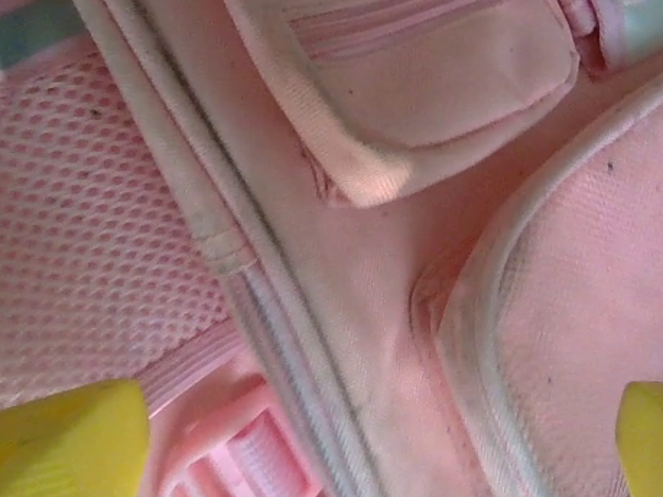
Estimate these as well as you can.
**Question:** For a person standing where the camera is and facing the same way, which hand, right or left, is nearer to the pocket at pixel (642, 262)?
**Answer:** right

**Question:** To tow the pocket at pixel (642, 262) toward the nearer side edge of the picture, do you pull it left?
**Answer:** no

